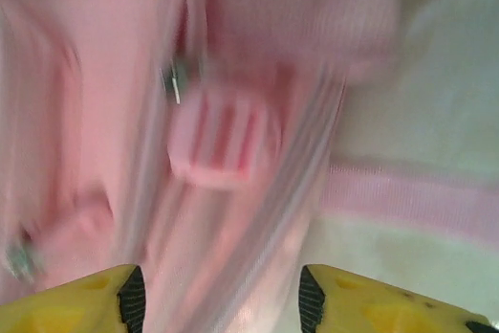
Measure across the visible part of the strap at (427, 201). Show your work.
Physical size: about 2.3 cm
Opposite edges: (423, 227), (433, 176)
Apparent size = sqrt((433 - 423)^2 + (227 - 176)^2) = 52 px
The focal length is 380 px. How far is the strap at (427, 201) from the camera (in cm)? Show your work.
Distance = focal length * physical size / apparent size = 380 * 2.3 / 52 = 16.8 cm
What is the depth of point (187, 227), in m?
0.151
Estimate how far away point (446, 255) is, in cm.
16.2
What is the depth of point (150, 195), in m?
0.146
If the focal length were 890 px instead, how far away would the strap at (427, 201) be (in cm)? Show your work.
Distance = focal length * physical size / apparent size = 890 * 2.3 / 52 = 39.4 cm
